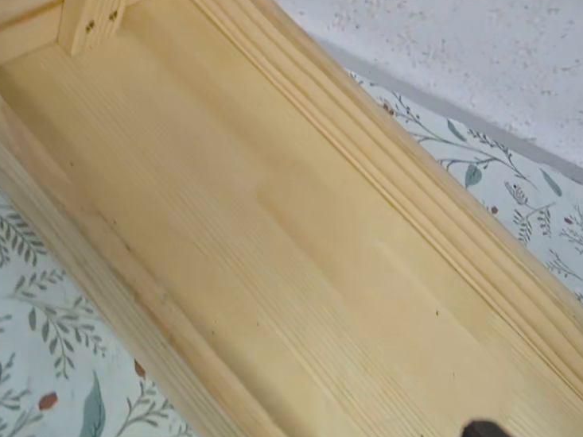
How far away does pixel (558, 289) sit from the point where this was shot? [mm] around 403 mm
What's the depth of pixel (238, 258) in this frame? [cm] around 34.1 cm
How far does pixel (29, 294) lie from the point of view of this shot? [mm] around 281 mm
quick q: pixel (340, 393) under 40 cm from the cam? yes
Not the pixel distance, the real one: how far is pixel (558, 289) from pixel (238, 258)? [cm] around 22.6 cm
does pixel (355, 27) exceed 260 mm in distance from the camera yes
